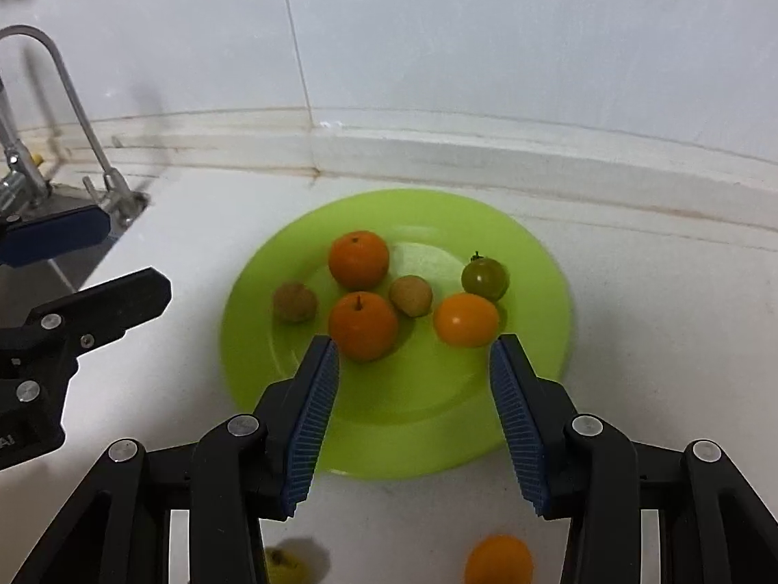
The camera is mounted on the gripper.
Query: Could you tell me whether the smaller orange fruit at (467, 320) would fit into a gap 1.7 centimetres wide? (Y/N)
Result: N
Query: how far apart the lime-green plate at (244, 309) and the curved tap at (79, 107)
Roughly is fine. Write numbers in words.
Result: twenty-nine centimetres
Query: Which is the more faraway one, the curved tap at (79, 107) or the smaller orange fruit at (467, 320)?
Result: the curved tap
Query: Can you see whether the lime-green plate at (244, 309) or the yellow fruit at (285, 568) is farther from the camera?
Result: the lime-green plate
